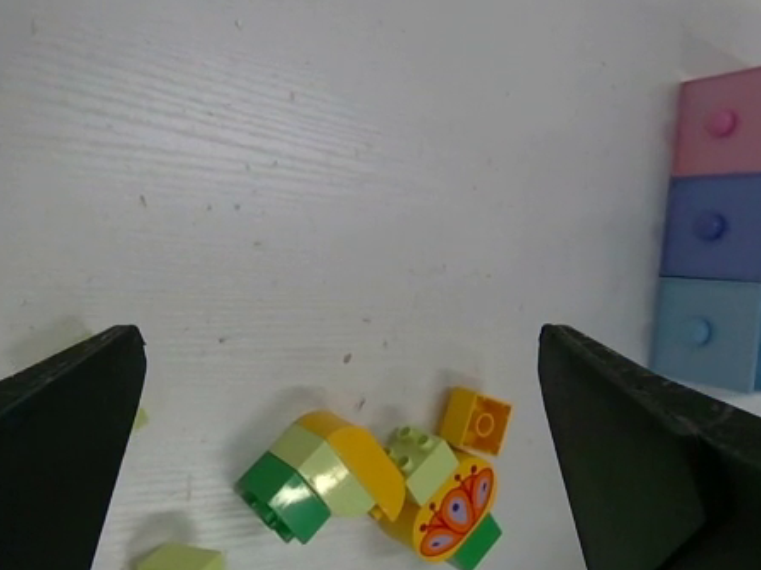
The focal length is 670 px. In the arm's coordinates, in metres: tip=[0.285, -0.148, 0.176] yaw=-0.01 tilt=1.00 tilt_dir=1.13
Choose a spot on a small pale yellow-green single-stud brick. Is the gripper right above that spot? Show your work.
Small pale yellow-green single-stud brick: pixel (302, 450)
Spot straight below the gripper: (141, 302)
Error right in the picture ≈ 0.068 m
Error up in the picture ≈ -0.071 m
Picture right, in the arm's axes = (cos(yaw), sin(yaw)) = (cos(-0.01), sin(-0.01)) = (1.000, -0.010)
Picture up, in the arm's axes = (-sin(yaw), cos(yaw)) = (0.010, 1.000)
Move = error right · picture right + error up · picture up = 0.068 · (1.000, -0.010) + (-0.071) · (0.010, 1.000) = (0.067, -0.072) m
Goal = tip + move = (0.285, -0.148) + (0.067, -0.072) = (0.352, -0.220) m
Length of the move = √(0.067² + (-0.072)²) = 0.098 m
Lined up (within 0.02 m)? 0.098 ≥ 0.02, so no
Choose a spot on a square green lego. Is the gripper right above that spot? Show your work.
Square green lego: pixel (477, 547)
Spot straight below the gripper: (141, 302)
Error right in the picture ≈ 0.173 m
Error up in the picture ≈ -0.142 m
Picture right, in the arm's axes = (cos(yaw), sin(yaw)) = (cos(-0.01), sin(-0.01)) = (1.000, -0.010)
Picture up, in the arm's axes = (-sin(yaw), cos(yaw)) = (0.010, 1.000)
Move = error right · picture right + error up · picture up = 0.173 · (1.000, -0.010) + (-0.142) · (0.010, 1.000) = (0.172, -0.144) m
Goal = tip + move = (0.285, -0.148) + (0.172, -0.144) = (0.457, -0.292) m
Length of the move = √(0.172² + (-0.144)²) = 0.224 m
Lined up (within 0.02 m)? 0.224 ≥ 0.02, so no
